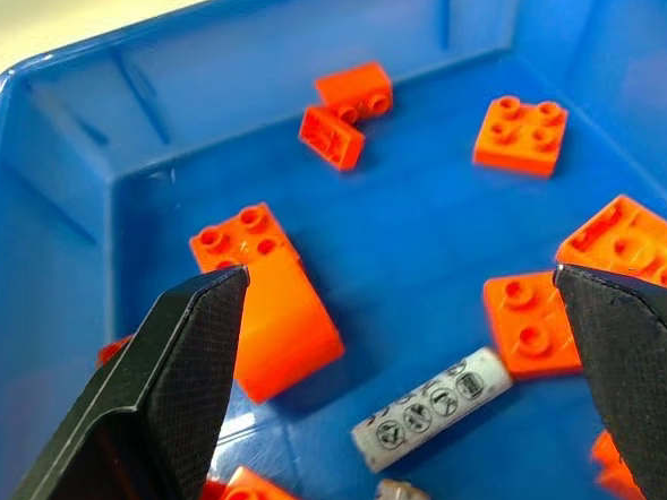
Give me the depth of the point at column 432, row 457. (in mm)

129 mm

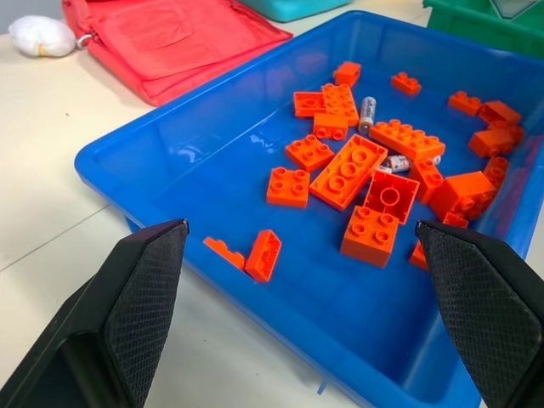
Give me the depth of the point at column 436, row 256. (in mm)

91 mm

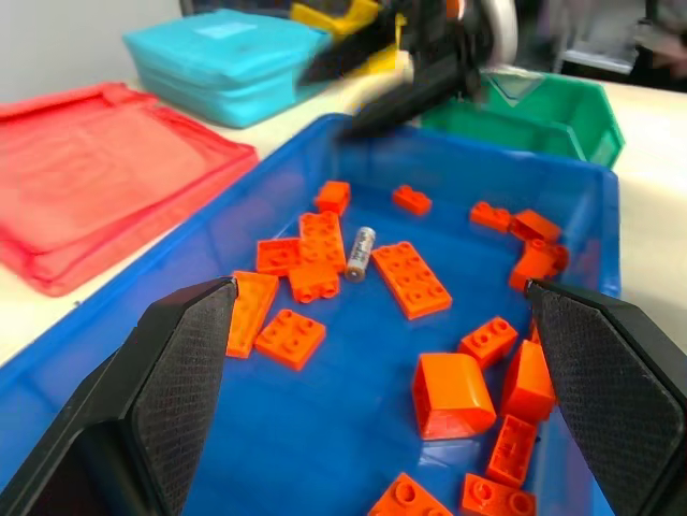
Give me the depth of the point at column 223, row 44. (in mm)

496 mm

